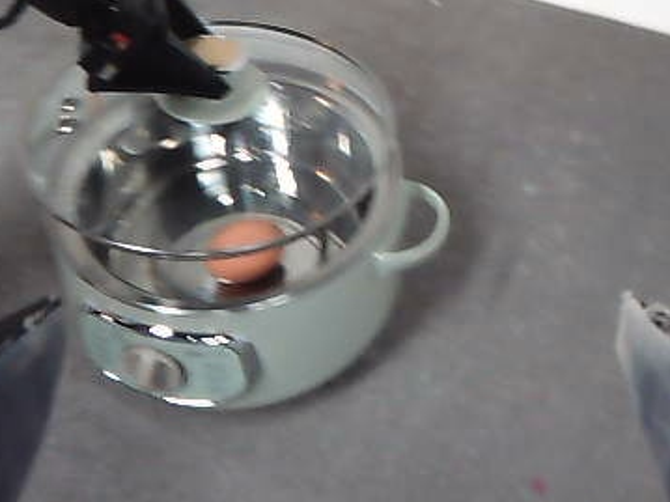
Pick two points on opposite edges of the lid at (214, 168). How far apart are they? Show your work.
Actual size ≈ 23.8 cm
Edge pixels: (56, 218), (391, 114)
Size in the image = √((391 - 56)² + (218 - 114)²) = 351 px
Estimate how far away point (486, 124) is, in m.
0.789
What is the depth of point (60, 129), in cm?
60.3
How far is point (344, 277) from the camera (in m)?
0.519
